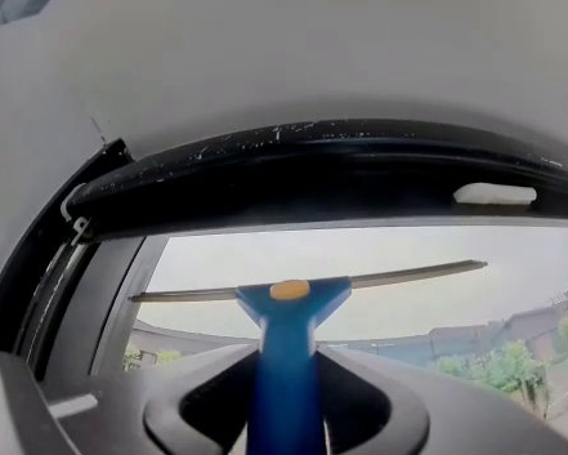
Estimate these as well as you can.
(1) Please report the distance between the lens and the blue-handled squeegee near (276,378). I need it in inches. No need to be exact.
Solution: 3 inches
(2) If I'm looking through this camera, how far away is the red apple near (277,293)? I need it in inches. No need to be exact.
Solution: red apple not found
